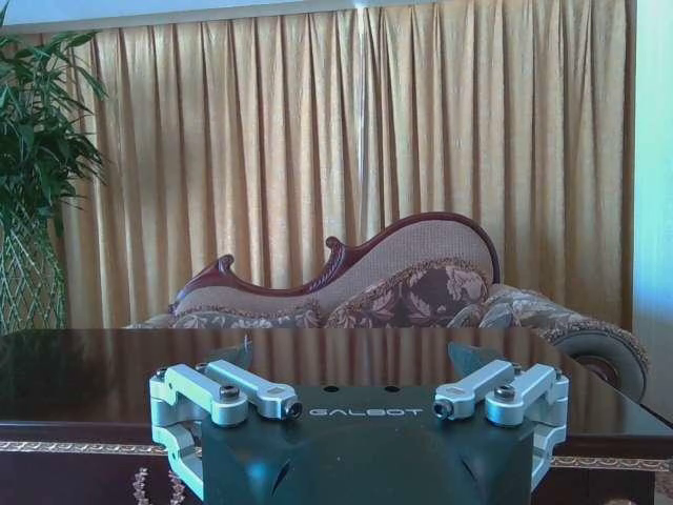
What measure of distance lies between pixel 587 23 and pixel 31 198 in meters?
3.235

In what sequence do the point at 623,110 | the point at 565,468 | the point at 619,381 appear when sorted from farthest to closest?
1. the point at 623,110
2. the point at 619,381
3. the point at 565,468

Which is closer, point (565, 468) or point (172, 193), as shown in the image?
point (565, 468)

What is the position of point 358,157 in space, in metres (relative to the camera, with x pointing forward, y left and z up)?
(2.556, -0.161, 0.608)

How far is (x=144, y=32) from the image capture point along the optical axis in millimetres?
2634

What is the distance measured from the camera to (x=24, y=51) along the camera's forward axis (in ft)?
6.689

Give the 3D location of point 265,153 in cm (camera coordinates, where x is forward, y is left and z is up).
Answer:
(262.4, 42.5, 65.1)

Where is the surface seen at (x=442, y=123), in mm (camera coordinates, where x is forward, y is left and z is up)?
(2549, -683, 817)

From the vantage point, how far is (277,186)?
8.578 feet

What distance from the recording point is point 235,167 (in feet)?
8.703

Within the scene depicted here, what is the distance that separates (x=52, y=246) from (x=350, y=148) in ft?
5.826

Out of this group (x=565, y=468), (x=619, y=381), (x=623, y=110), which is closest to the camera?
(x=565, y=468)

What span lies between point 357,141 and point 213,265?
1153mm

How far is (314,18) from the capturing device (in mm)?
2531

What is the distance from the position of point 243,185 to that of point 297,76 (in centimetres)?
76.7

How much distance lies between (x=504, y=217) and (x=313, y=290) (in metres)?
1.299

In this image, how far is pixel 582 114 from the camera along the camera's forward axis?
247.1 centimetres

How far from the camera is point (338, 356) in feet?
2.359

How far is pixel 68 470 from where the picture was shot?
1.700ft

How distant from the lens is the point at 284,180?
2.609m

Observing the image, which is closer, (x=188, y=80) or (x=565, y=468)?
(x=565, y=468)

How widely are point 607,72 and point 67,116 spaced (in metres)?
3.286

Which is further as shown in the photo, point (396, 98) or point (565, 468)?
point (396, 98)
